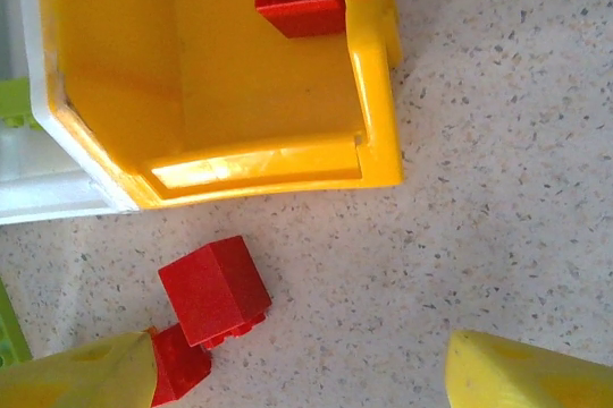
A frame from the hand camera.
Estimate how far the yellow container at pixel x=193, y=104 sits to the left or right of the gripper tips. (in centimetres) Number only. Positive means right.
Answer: -5.2
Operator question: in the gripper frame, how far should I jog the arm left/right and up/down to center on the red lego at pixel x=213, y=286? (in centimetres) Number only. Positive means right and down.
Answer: -3.6, 5.3
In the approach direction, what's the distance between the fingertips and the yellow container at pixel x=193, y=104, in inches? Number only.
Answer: 6.1
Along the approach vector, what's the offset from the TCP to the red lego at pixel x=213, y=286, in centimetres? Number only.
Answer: 8.8
